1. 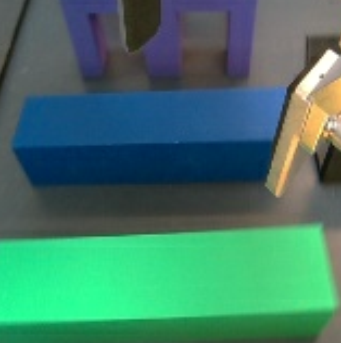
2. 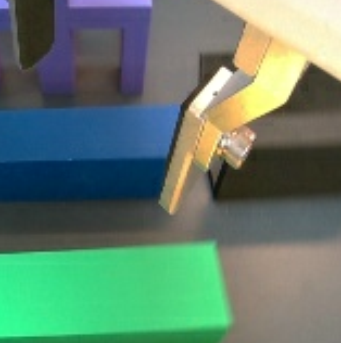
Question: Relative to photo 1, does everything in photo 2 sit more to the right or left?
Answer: left

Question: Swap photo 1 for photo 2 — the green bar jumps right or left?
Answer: left

